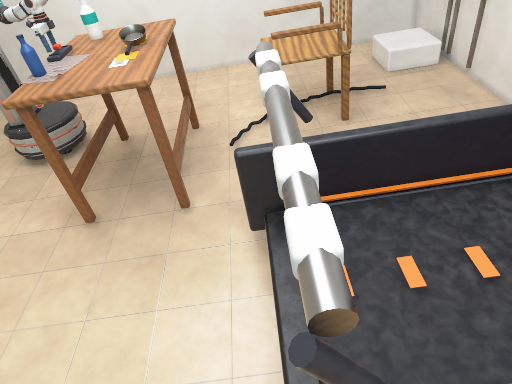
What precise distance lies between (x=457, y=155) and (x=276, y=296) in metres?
0.906

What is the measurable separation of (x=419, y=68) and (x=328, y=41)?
100.5 centimetres

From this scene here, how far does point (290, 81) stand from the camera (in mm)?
2973

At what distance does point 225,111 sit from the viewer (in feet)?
8.944

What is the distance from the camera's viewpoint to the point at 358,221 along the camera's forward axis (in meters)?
1.365

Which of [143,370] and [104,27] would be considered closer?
[143,370]

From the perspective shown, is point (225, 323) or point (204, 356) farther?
point (225, 323)

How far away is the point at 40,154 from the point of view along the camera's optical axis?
2.469 m

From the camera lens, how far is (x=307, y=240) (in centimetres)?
47.9

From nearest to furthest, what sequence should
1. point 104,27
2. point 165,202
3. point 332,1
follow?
1. point 165,202
2. point 332,1
3. point 104,27

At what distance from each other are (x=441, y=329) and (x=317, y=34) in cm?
195.3

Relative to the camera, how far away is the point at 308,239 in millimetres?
480

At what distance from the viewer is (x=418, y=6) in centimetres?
320.1

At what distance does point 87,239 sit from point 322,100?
5.903ft

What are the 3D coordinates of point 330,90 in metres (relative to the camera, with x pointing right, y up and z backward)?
(0.553, 0.754, -2.695)

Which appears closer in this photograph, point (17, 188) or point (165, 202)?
point (165, 202)

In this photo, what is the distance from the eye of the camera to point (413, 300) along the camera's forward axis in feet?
3.564

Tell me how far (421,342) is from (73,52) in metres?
2.032

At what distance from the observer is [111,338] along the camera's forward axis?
1.387 meters

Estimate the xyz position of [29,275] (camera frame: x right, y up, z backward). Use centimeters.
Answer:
(-106.6, -39.3, -170.8)

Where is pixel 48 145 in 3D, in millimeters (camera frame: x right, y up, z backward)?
(-934, 209, -1633)

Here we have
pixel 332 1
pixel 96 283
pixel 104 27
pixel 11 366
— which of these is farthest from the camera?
pixel 104 27

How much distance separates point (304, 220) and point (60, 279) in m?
1.543
